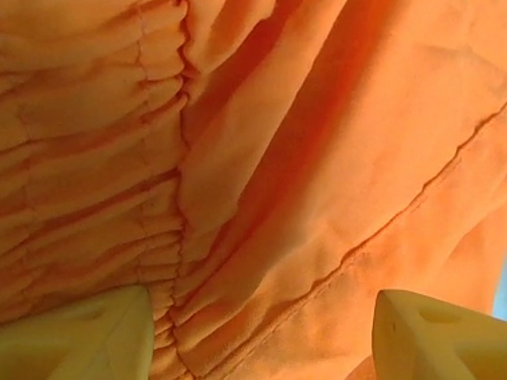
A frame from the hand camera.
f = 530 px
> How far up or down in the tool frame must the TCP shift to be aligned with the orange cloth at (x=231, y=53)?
0.045 meters up
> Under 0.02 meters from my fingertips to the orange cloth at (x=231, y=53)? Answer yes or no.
no
